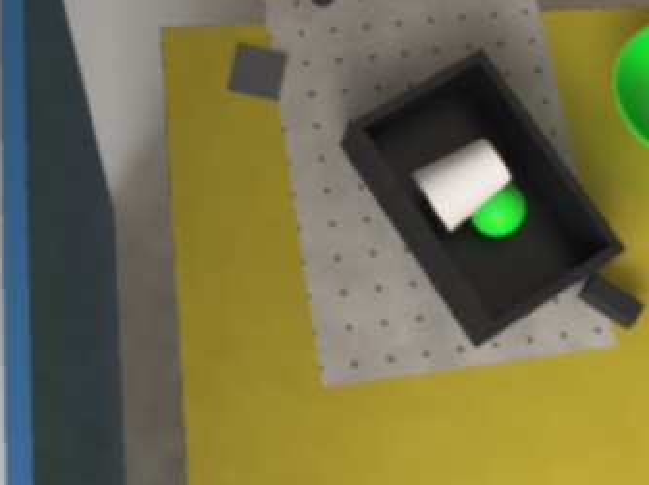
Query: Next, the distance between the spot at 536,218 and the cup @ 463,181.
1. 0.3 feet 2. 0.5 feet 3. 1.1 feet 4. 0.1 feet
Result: 2
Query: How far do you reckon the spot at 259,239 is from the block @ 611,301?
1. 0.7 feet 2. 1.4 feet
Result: 2
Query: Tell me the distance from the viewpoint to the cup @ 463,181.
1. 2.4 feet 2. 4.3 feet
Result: 2
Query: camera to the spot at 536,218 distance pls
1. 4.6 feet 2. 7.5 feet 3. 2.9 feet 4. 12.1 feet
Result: 1
